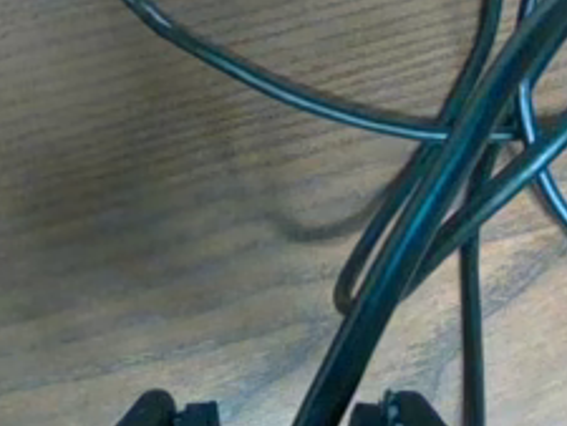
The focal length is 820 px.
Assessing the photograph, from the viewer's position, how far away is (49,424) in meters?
0.21

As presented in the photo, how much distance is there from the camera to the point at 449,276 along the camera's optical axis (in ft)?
0.77

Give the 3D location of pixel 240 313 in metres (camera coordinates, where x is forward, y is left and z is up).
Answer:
(0.224, 0.012, -0.027)

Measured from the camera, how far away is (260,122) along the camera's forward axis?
0.771 feet

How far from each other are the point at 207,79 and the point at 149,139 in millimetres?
25

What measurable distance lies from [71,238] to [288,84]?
75 millimetres

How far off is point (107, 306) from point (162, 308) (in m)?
0.01

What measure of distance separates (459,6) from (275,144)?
7.5cm

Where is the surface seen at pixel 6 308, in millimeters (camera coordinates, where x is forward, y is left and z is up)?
(216, 72, -25)

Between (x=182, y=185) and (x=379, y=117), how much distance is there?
0.06 meters

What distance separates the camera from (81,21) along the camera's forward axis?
0.764 feet

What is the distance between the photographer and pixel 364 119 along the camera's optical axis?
237 millimetres

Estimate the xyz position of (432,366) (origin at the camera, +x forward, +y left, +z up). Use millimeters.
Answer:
(229, -41, -42)

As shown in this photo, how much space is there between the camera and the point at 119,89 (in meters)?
0.23

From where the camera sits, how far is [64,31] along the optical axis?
0.760 feet

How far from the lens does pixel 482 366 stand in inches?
9.08

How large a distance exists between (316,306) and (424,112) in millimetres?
66

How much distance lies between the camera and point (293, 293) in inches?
8.93
